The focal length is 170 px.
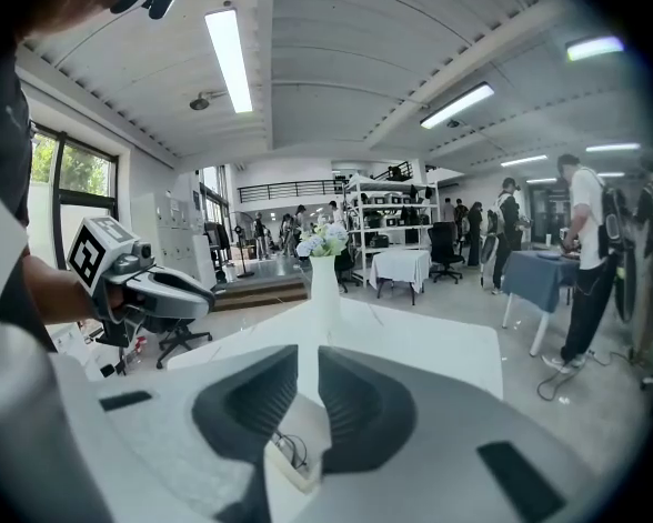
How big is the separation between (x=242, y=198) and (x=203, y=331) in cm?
369.6

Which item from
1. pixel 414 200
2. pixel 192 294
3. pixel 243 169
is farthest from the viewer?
pixel 243 169

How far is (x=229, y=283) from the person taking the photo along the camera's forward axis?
299.8 cm

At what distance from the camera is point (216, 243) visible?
3649mm

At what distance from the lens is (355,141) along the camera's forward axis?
305.9 cm

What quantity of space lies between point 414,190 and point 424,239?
3.744 ft

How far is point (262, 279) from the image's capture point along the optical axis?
318.4 cm

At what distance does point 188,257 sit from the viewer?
2.038 meters

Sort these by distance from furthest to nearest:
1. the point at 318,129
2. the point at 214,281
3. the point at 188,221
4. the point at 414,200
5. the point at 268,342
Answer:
the point at 414,200 → the point at 214,281 → the point at 318,129 → the point at 188,221 → the point at 268,342

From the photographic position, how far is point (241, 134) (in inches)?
85.38

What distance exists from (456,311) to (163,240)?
3.736 metres

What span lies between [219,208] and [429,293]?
5.895 metres

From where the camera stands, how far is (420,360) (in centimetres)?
33.8

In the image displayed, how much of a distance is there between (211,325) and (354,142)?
415.2 cm

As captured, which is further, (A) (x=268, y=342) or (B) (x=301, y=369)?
(A) (x=268, y=342)

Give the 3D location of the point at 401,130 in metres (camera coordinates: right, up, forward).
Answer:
(1.488, 2.501, 2.635)

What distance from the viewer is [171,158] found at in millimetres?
1955

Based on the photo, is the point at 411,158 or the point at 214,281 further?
the point at 411,158

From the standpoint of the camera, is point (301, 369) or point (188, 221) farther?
point (188, 221)

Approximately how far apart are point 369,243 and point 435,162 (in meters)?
3.159

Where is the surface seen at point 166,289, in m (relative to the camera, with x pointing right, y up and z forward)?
(-0.173, -0.030, 0.132)

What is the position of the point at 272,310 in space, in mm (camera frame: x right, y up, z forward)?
(-787, -724, 2315)

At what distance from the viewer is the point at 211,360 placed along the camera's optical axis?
353 millimetres
